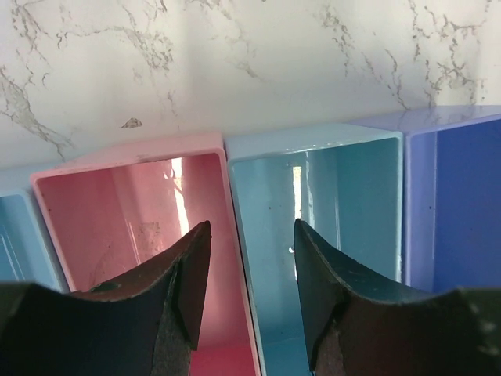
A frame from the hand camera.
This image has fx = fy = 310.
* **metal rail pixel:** not in the image
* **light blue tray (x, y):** x=344, y=204
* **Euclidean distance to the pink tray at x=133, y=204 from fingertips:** 88mm
